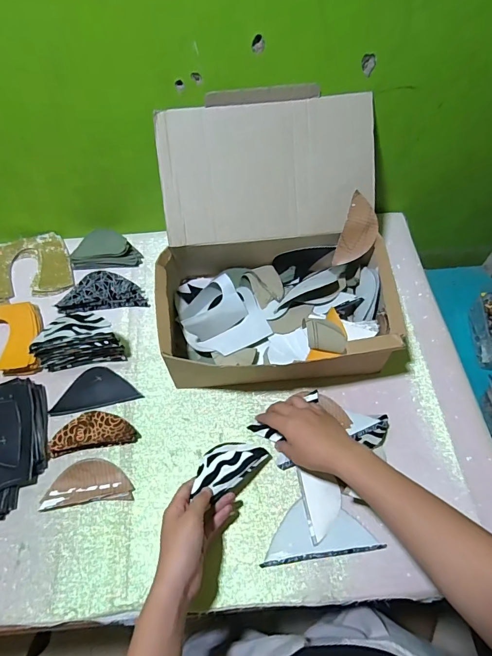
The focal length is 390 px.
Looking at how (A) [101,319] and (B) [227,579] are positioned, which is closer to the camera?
(B) [227,579]

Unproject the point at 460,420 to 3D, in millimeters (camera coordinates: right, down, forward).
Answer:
(295, 127, 531)

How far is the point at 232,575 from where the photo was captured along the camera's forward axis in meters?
0.46

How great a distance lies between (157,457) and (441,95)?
659 mm

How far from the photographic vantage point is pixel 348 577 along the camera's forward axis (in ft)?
1.51

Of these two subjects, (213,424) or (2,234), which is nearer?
(213,424)

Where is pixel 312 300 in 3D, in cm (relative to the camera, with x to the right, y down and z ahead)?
(10.6, -4.4, 61.7)

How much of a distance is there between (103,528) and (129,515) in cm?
3.5

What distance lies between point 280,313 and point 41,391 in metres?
0.38

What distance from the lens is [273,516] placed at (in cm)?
49.5

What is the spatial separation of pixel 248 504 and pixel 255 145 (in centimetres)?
49.9

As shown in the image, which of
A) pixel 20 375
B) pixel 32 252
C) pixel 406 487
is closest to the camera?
pixel 406 487

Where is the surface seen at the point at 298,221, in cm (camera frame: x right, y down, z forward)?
(8.0, -16.3, 58.9)

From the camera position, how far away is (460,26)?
19.47 inches

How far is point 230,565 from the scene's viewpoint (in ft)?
1.54

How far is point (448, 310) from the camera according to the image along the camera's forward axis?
0.79 metres

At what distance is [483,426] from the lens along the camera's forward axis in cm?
53.0

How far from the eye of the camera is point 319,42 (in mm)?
490

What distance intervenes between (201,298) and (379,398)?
0.31 meters

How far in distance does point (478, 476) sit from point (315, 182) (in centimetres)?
45.8

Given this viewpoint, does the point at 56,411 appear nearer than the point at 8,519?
No

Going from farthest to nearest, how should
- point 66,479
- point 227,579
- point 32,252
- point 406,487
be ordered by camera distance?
point 32,252
point 66,479
point 227,579
point 406,487

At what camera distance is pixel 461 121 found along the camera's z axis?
60.9cm
